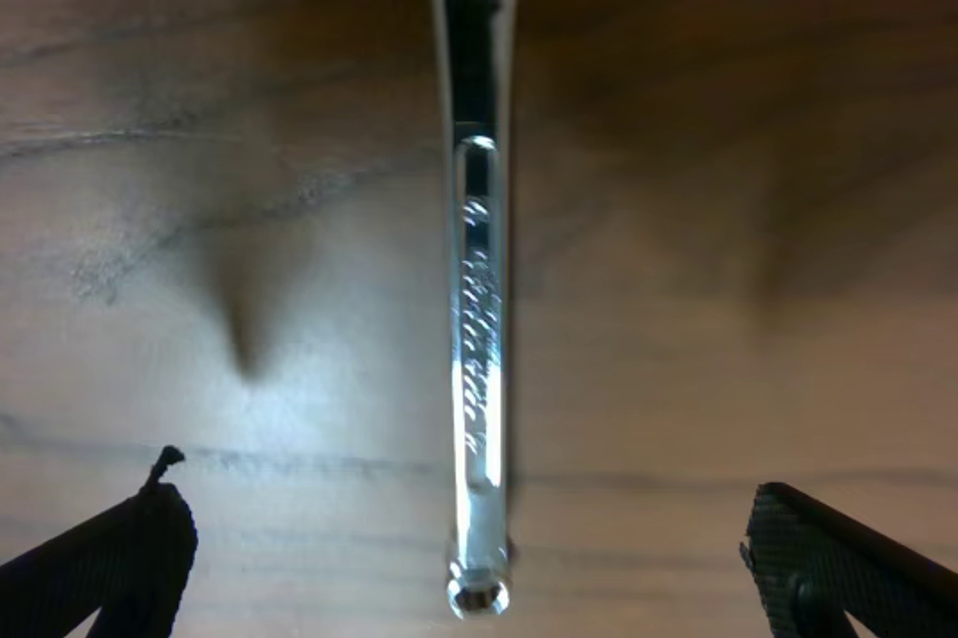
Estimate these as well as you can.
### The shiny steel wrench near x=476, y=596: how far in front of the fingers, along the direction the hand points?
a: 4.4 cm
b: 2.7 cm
b

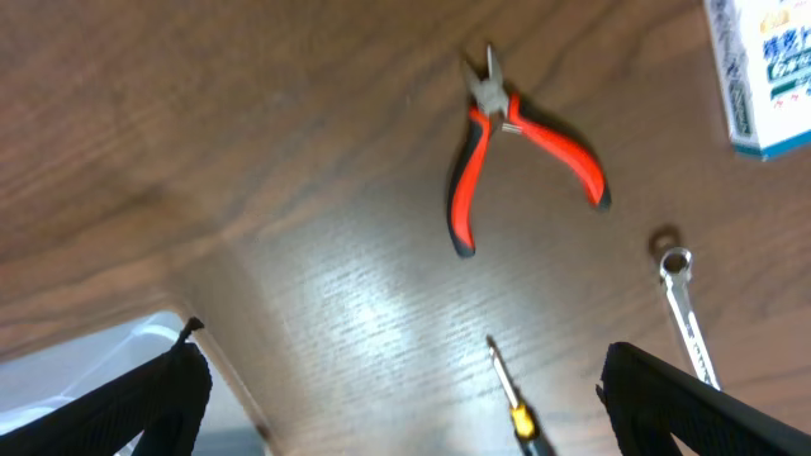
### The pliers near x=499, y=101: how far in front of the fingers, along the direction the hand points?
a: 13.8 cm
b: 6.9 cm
a

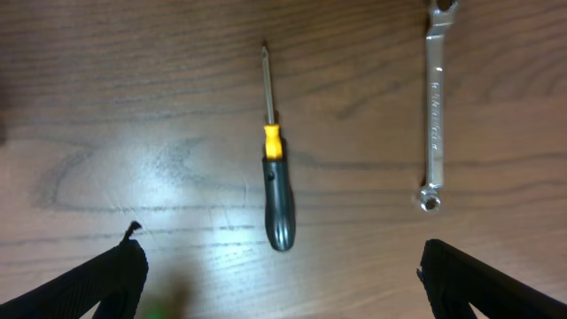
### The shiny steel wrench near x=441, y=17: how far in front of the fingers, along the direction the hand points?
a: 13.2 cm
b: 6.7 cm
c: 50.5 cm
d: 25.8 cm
a

